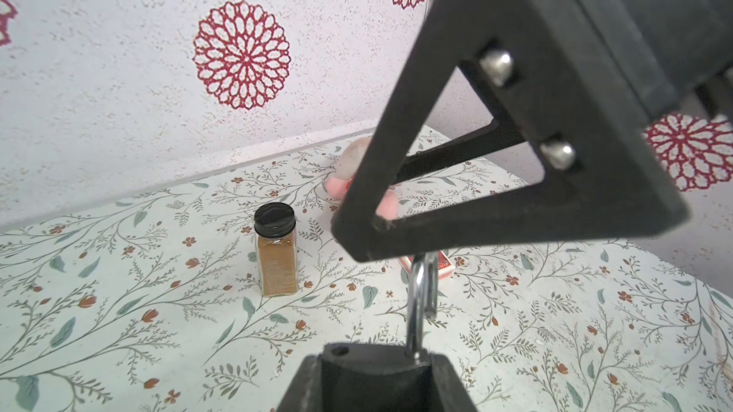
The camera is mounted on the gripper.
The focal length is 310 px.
Question: The length of the spice jar @ (274, 216) is what, in mm? No need to be exact.
Answer: I'd put the spice jar @ (274, 216) at 107 mm.

Question: i need the depth for the spice jar @ (274, 216)
Use mm. No need to be exact.
Answer: Maybe 332 mm.

